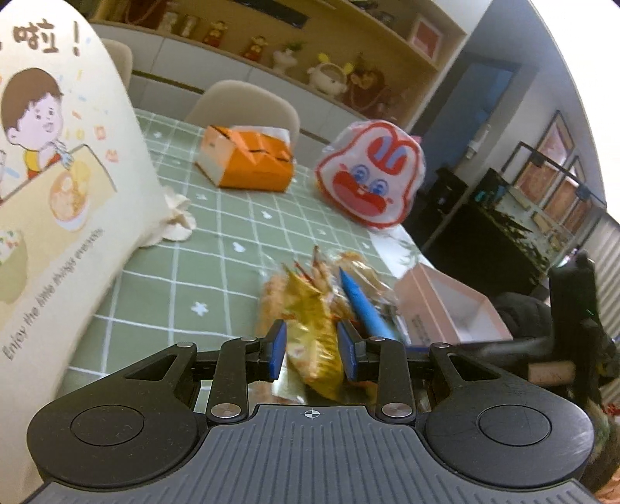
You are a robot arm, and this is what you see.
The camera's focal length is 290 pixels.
- the green checked tablecloth at 217,248 camera depth (m): 0.296
- the white-and-red rabbit-faced bag at 372,175 depth value (m): 0.523
- farther-by the orange tissue box at 248,163 vs the crinkled golden-yellow snack packet at 314,333 (m): 0.208
- distance camera to the spot at pixel 427,95 (m): 1.211
- depth reading for the spot at pixel 557,201 (m): 2.146
- measured depth of the spot at pixel 254,131 (m): 0.411
- closest between the spot at pixel 189,317 and the spot at pixel 230,43: spot at pixel 189,317
